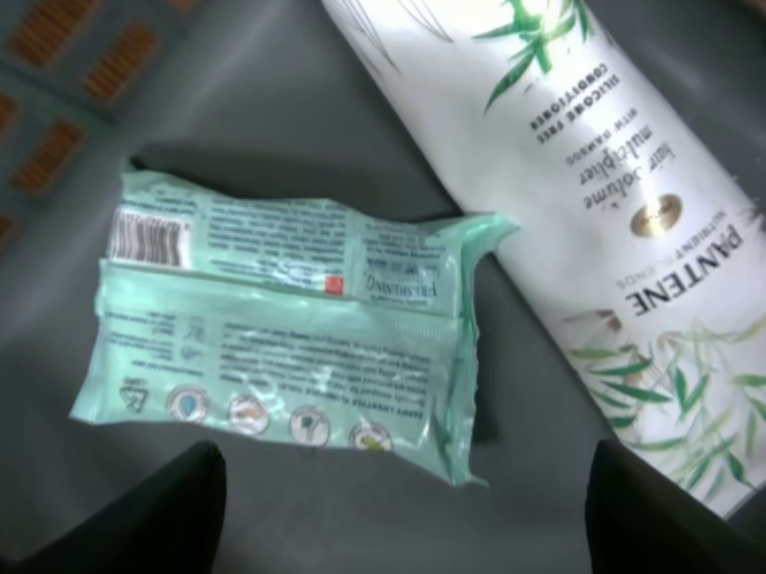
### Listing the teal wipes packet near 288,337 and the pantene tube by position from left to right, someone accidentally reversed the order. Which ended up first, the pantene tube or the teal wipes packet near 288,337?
the pantene tube

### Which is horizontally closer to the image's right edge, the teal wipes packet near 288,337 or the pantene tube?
the pantene tube

